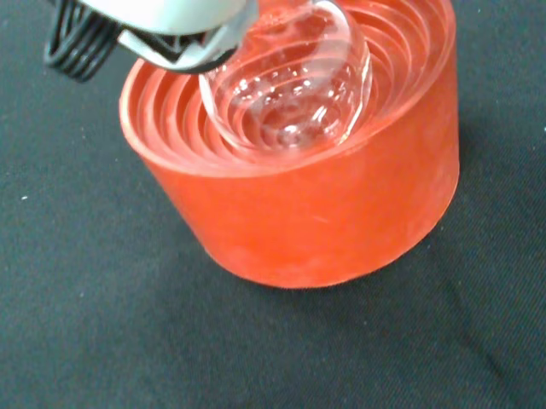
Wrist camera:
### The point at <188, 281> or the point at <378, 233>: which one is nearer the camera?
The point at <378, 233>.

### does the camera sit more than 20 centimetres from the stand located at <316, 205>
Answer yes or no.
No.

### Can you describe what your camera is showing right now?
A clear, rounded glass vessel is sitting in a red-orange holder with stepped rings inside it. The holder is on a dark cloth-like surface. Part of a white device with black cables reaches in at the top left.

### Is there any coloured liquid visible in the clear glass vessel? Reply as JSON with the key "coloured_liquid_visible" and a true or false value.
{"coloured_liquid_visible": false}

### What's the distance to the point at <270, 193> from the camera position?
12.1 centimetres.

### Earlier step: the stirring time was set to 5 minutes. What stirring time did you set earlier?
The stirring time was set to 5 minutes.

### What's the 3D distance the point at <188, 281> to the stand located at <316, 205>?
6.3 centimetres.

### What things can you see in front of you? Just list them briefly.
Red-orange ringed holder, clear glass vessel, white device part, black cables, dark surface.

